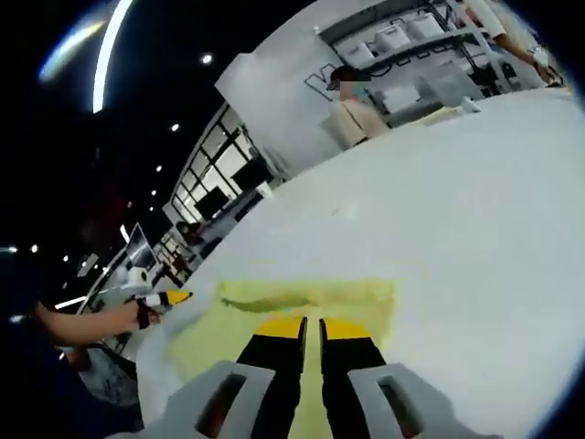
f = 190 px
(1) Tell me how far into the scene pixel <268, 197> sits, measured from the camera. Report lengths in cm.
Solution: 106.0
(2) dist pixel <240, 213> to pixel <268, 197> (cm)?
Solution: 147.7
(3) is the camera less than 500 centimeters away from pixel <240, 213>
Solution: Yes.
